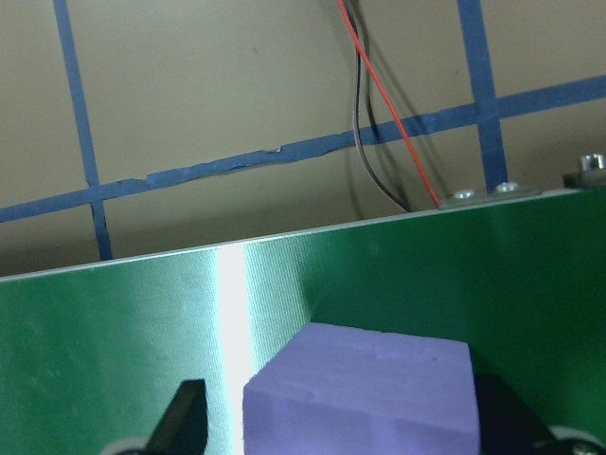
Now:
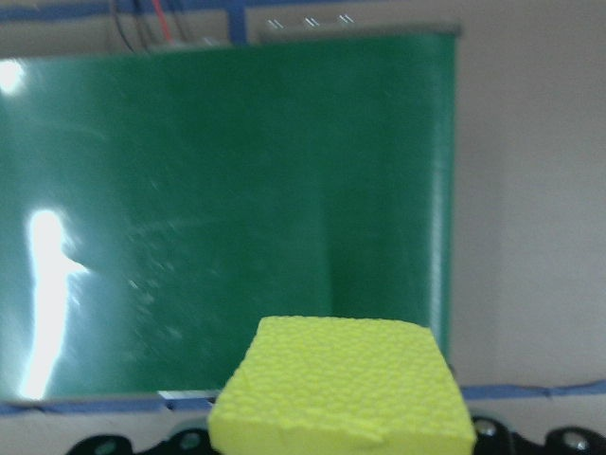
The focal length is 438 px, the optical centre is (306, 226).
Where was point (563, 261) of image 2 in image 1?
out of view
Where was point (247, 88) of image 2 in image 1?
[575, 244]
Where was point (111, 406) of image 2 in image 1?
out of view
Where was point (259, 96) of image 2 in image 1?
[593, 252]
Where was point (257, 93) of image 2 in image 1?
[589, 249]
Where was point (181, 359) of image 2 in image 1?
out of view
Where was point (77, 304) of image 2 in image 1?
out of view
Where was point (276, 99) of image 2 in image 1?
out of view
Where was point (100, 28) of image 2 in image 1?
[342, 166]
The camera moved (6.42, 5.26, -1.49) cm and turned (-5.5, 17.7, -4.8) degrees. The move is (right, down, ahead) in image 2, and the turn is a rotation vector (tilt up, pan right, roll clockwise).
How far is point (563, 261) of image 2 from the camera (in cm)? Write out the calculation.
Same point in image 1: out of view, so can't triangulate
Depth by eye ≈ 26.2 cm
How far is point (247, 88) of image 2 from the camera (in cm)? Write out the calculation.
Same point in image 1: (575, 244)
Lens distortion: small
Without the rotation = (575, 244) rotated by (5.5, -17.7, 4.8) degrees = (413, 216)
Shift in x = 413 - 247 = 166 px
Pixels from centre = 413 - 306 = 107 px
Depth = (focal length × move right - pixels from centre × move ahead) / shift = (438 × 6.42 - 107 × (-1.49)) / 166 = (2811.96 - (-159.43)) / 166 = 2971.39 / 166 = 17.9 cm
